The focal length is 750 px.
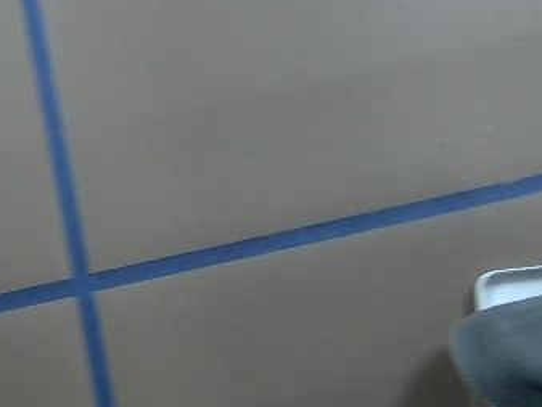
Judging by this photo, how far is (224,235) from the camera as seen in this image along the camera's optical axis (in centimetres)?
40.1

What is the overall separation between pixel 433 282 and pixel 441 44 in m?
0.132

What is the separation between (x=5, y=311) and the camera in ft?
1.273

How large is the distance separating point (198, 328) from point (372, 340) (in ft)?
0.301

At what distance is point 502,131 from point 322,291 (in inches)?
5.20

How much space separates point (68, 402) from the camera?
0.384 m

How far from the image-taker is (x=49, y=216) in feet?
1.301

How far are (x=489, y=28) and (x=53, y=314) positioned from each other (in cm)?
28.5

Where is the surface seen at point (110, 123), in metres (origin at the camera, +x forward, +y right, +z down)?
(0.406, -0.088, -0.044)

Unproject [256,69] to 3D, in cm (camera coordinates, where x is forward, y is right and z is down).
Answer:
(41.5, -0.8, -7.4)

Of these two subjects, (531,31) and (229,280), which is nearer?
(229,280)

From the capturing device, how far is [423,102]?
418mm

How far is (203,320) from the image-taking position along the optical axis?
39.4cm

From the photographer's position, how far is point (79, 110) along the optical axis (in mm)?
406

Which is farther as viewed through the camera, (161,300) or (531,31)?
(531,31)

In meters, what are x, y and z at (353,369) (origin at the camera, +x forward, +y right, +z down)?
(0.395, 0.043, 0.087)

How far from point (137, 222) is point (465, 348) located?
7.02 inches

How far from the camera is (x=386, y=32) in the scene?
42.2 cm

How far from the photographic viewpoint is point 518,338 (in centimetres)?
31.9

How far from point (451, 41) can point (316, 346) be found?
0.603ft

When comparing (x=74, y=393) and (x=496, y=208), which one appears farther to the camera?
(x=496, y=208)
